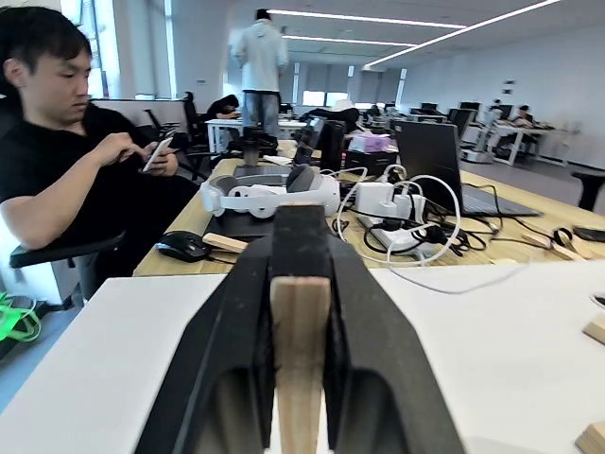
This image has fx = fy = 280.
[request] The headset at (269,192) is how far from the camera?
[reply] Around 611 mm.
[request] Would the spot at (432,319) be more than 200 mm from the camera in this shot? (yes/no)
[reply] Yes.
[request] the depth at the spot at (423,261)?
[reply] Around 524 mm.
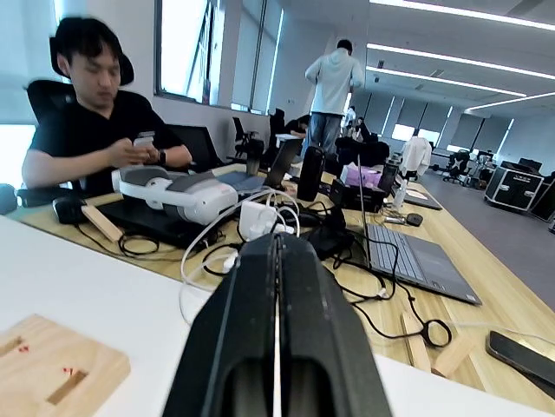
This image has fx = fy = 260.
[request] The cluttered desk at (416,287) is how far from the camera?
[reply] Around 601 mm.
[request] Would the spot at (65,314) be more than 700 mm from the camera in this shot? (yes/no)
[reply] No.
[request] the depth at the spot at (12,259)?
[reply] Around 424 mm.
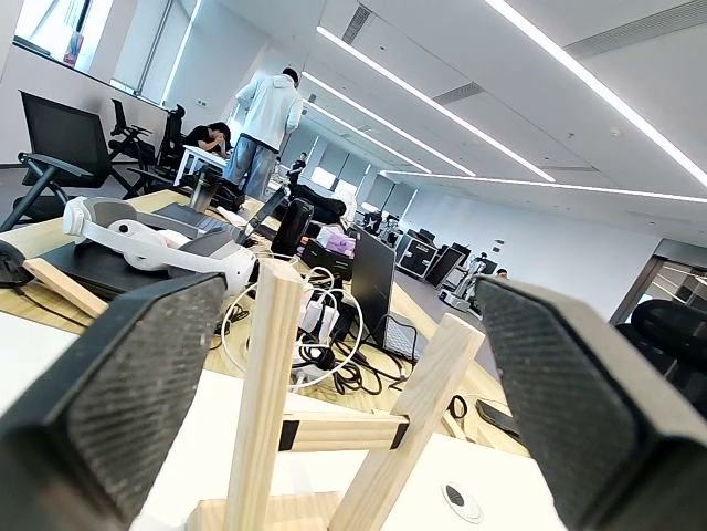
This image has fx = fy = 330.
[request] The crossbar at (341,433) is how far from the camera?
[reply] Around 231 mm.
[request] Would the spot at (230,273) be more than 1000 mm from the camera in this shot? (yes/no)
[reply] No.
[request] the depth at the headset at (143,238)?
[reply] Around 539 mm.
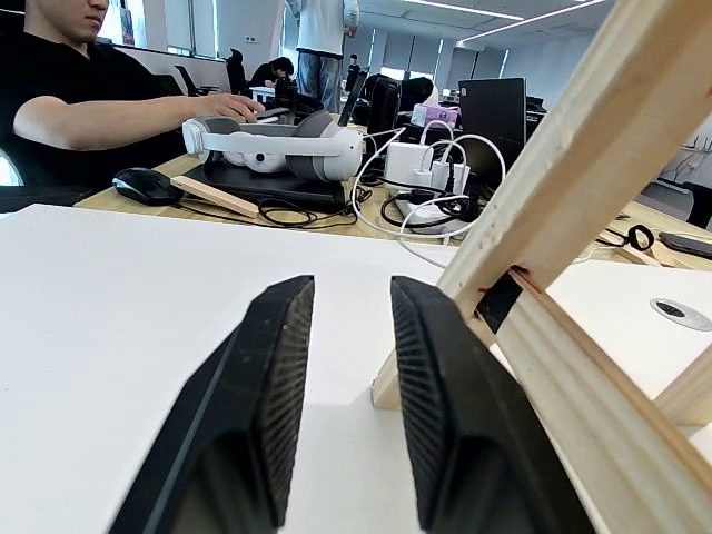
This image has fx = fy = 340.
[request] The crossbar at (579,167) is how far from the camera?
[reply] Around 88 mm.
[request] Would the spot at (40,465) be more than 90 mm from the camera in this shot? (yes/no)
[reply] Yes.
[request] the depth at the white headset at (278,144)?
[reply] Around 518 mm.
